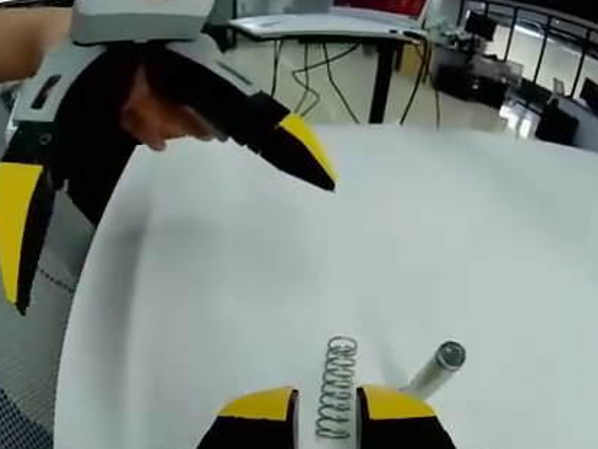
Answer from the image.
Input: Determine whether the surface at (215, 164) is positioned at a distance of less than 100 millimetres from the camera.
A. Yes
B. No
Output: B.
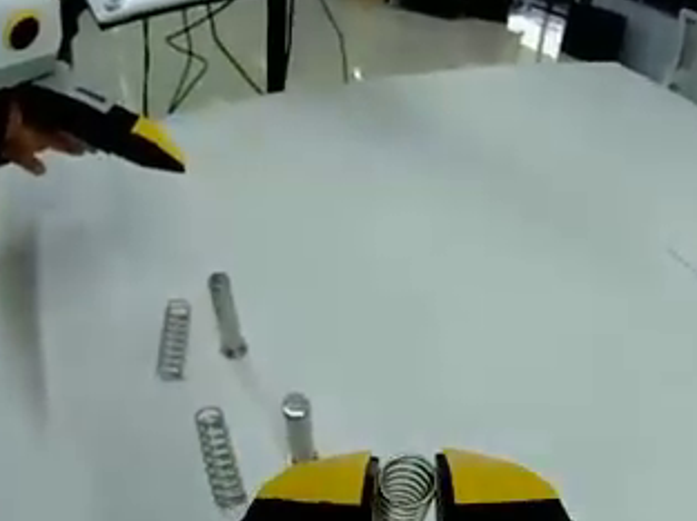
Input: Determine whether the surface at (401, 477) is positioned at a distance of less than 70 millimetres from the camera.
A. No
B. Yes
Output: A.
